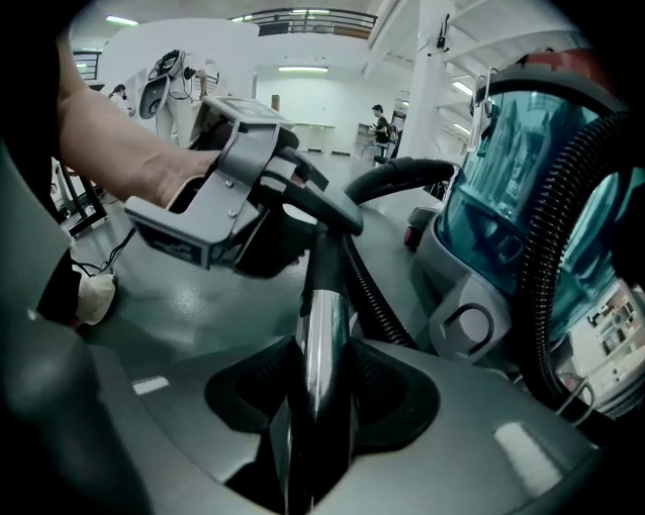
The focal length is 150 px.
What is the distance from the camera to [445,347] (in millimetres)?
104

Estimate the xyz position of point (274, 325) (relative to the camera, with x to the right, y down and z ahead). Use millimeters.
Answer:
(-62, 87, 180)

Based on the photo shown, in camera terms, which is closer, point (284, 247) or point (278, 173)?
point (278, 173)

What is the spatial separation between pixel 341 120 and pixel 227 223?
499.5 cm

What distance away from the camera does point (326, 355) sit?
85 mm

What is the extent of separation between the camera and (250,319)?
0.181 m

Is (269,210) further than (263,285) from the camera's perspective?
No

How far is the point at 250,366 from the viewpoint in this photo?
0.174 ft

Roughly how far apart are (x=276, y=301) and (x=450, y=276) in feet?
0.765

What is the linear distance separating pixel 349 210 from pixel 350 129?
16.109 feet

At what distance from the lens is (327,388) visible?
0.073m

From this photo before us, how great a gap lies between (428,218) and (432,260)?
133 millimetres

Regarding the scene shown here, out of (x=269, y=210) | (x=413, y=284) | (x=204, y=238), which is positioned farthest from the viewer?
(x=413, y=284)

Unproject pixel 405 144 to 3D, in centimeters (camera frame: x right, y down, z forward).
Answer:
(73.8, -100.4, 107.9)

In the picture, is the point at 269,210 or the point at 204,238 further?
the point at 269,210

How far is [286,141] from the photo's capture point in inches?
4.36

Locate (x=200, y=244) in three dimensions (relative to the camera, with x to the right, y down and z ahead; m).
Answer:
(-0.065, -0.007, 0.069)

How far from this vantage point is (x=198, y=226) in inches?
2.68

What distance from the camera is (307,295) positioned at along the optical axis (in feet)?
0.366

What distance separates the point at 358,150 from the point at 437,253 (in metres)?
4.826

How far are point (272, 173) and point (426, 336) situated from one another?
10.31 inches

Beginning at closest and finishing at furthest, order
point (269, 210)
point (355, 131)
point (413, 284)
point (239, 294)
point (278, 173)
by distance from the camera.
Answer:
point (278, 173), point (269, 210), point (239, 294), point (413, 284), point (355, 131)

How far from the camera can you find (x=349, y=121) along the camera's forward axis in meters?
3.366
